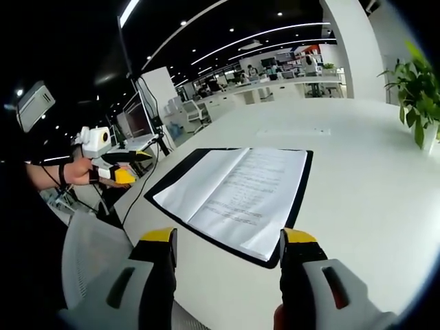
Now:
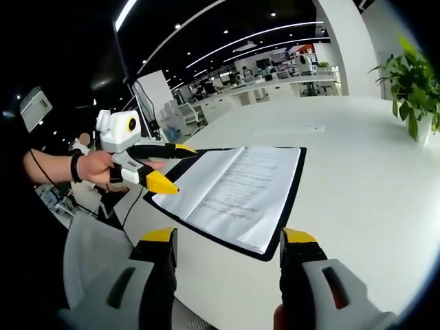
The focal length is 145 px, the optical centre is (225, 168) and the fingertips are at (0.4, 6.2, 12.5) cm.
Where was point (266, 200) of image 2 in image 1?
[272, 205]
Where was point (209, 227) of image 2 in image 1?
[212, 231]
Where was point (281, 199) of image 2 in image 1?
[287, 204]
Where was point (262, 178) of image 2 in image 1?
[268, 181]
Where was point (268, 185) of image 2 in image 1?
[274, 189]
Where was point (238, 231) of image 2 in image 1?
[242, 237]
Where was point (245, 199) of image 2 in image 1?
[250, 203]
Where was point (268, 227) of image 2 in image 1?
[273, 234]
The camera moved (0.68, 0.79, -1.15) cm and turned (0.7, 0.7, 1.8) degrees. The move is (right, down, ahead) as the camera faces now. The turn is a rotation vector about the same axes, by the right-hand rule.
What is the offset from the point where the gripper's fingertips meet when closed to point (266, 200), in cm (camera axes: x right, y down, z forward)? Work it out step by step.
Same point in image 1: (272, 205)
Lens distortion: small
Corrected for the turn = (272, 205) rotated by (-0.7, -0.7, -1.8) degrees = (271, 205)
Shift in x = 271 - 266 = 5 px, too small to triangulate
Depth by eye ≈ 26.7 cm
Right of the camera ≈ 7.8 cm
Down from the camera ≈ 6.2 cm
Offset = (right, down, depth) - fingertips = (7.8, 6.2, 26.7) - (0.4, 6.2, 12.5) = (7.4, 0.0, 14.2) cm
Would the fingertips close on that exact spot? no
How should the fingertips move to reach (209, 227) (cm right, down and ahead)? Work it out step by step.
Same point in image 1: (212, 231)
Lens distortion: small
Corrected for the turn = (212, 231) rotated by (-0.7, -0.7, -1.8) degrees = (212, 234)
Shift in y = 234 - 227 = 7 px, too small to triangulate
Depth by eye ≈ 26.3 cm
Right of the camera ≈ -3.2 cm
Down from the camera ≈ 11.4 cm
Offset = (right, down, depth) - fingertips = (-3.2, 11.4, 26.3) - (0.4, 6.2, 12.5) = (-3.6, 5.2, 13.8) cm
Would the fingertips close on that exact spot? no
